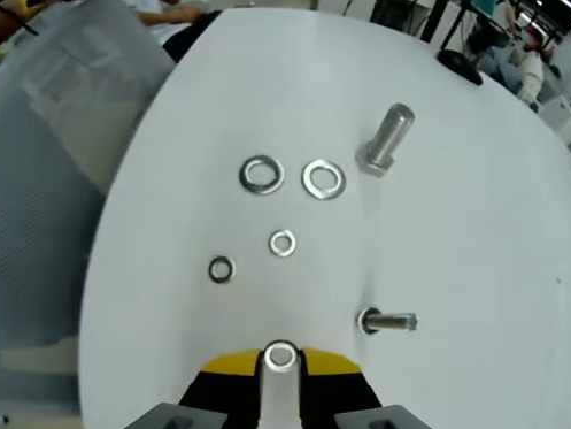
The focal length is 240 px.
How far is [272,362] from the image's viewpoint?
0.10m

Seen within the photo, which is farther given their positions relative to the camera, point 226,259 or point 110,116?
point 110,116

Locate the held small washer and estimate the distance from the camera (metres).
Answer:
[282,357], 0.107 metres

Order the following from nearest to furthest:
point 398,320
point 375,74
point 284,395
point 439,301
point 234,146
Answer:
1. point 398,320
2. point 284,395
3. point 439,301
4. point 234,146
5. point 375,74

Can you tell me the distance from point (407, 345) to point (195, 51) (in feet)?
1.37

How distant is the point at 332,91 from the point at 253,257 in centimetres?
19.6

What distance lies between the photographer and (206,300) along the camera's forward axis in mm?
152

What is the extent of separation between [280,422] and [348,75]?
35.0 cm

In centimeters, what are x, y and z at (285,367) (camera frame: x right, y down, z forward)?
(0.1, 7.6, 10.5)

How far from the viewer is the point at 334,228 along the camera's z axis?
0.583ft

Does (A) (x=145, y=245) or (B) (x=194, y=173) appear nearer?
(A) (x=145, y=245)

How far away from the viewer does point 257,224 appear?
0.17 metres

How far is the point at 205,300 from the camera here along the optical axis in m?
0.15

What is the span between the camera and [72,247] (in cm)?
16.8

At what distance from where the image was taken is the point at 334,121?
8.71 inches

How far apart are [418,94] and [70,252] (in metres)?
0.44

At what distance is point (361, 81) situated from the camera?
0.837ft

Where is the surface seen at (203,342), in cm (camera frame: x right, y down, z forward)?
(-5.4, 8.5, 14.1)
